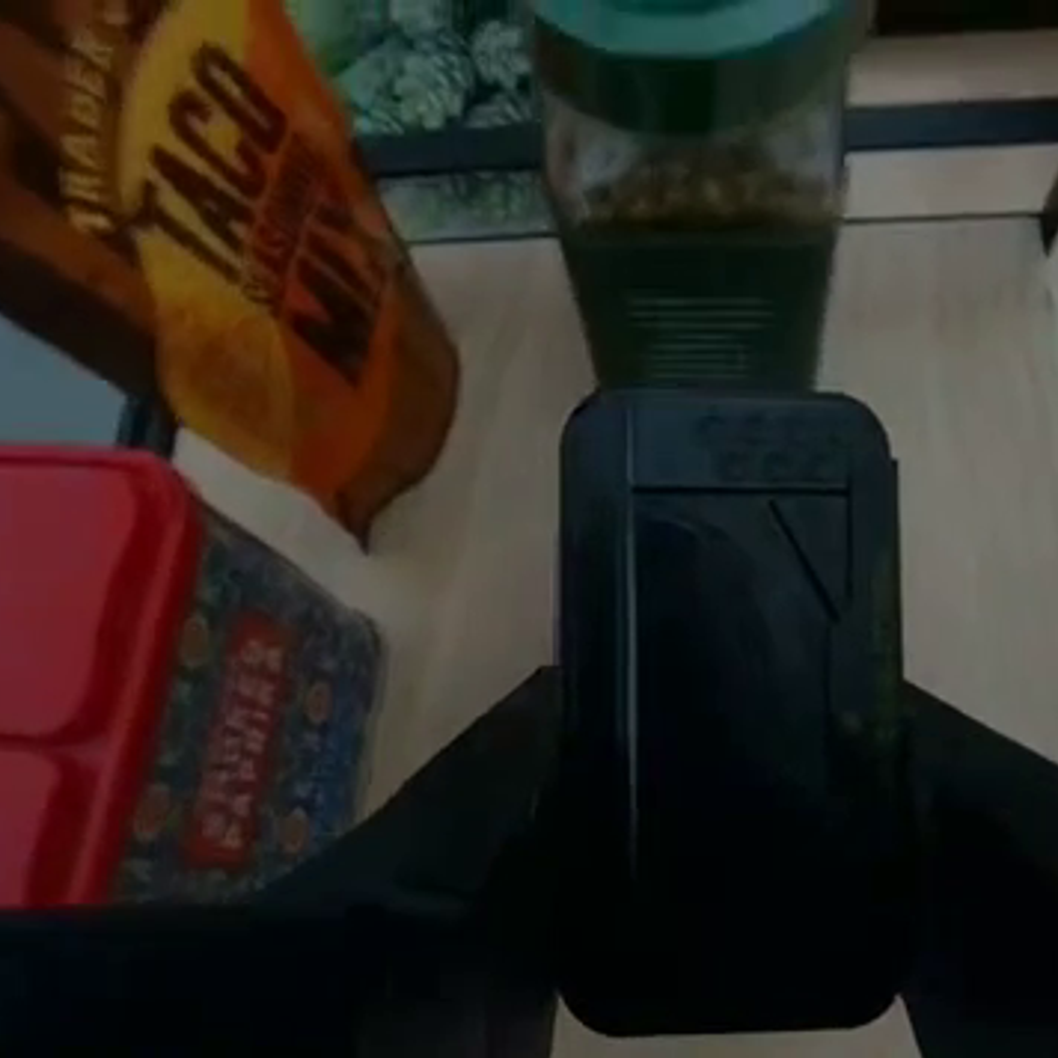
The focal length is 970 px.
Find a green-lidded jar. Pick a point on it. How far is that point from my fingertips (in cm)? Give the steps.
Where the fingertips would meet: at (726, 713), depth: about 11.0 cm
Green-lidded jar: at (693, 87), depth: about 11.0 cm
Forward = object depth - fingertip depth = 11.0 - 11.0 = 0.0 cm
Right of the fingertips: about -0.4 cm
Down from the fingertips: about -7.1 cm
Straight-line distance = sqrt(forward^2 + right^2 + down^2) = sqrt(0.0^2 + (-0.4)^2 + (-7.1)^2) = 7.1 cm
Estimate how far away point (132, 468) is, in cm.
11.6
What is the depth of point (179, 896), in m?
0.123
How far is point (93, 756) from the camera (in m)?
0.108
